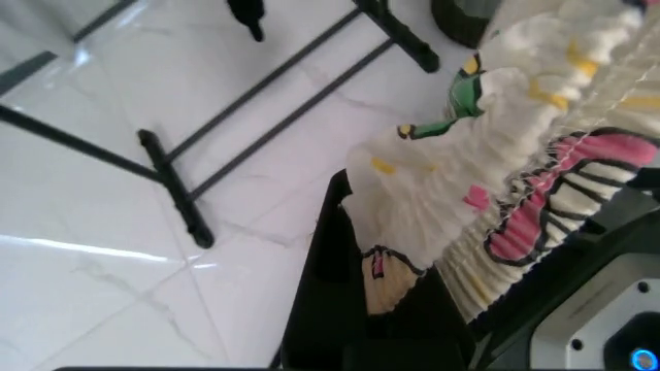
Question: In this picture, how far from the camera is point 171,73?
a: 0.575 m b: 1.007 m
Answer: b

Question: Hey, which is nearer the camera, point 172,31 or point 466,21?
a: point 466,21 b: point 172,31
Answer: a

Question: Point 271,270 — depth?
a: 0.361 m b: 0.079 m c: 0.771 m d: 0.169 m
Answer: c

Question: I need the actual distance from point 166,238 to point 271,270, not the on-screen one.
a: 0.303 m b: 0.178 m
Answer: a

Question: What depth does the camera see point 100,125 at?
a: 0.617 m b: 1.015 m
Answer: b

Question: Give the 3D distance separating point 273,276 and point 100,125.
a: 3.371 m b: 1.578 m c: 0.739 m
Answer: c

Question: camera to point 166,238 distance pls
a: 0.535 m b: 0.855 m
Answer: b

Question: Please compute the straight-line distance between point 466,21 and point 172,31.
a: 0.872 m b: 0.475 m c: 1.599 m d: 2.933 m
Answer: a

